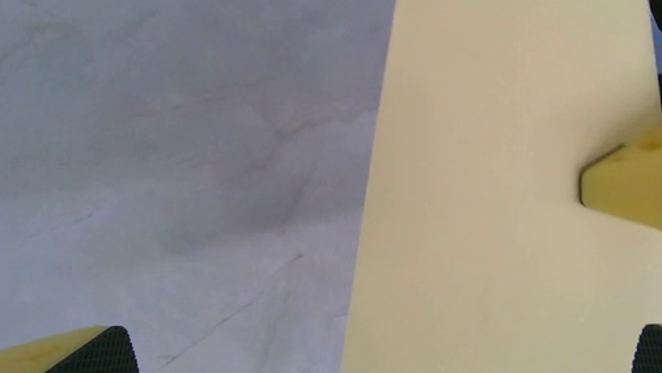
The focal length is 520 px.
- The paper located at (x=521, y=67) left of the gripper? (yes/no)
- No.
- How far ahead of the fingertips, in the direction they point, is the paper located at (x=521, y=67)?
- Something like 115 millimeters.
